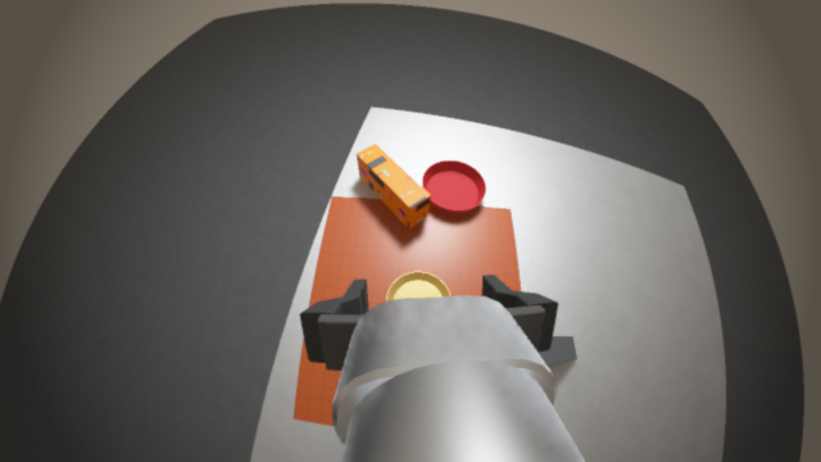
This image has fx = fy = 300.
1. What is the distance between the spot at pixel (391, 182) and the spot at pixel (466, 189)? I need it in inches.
~6.5 inches
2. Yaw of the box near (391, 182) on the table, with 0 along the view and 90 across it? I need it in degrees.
~43°
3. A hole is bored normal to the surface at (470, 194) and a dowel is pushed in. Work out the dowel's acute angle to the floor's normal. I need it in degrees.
~1°
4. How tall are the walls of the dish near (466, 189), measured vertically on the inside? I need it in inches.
~0.9 inches
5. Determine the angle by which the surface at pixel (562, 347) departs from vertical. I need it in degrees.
~50°
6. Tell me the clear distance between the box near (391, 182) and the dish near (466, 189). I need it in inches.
~0.6 inches
